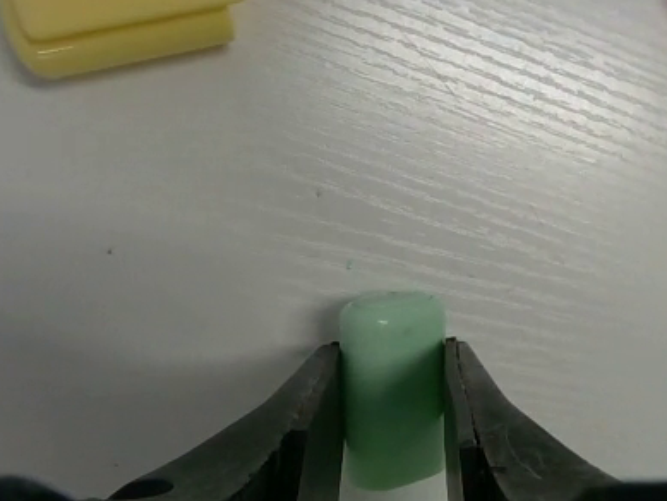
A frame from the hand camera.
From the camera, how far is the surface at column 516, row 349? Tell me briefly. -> The estimated depth of the surface at column 516, row 349 from the camera is 0.159 meters.
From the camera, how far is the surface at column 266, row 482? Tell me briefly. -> The estimated depth of the surface at column 266, row 482 from the camera is 0.080 meters.
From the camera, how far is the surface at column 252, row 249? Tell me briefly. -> The estimated depth of the surface at column 252, row 249 from the camera is 0.150 meters.
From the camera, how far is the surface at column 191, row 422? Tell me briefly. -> The estimated depth of the surface at column 191, row 422 from the camera is 0.152 meters.
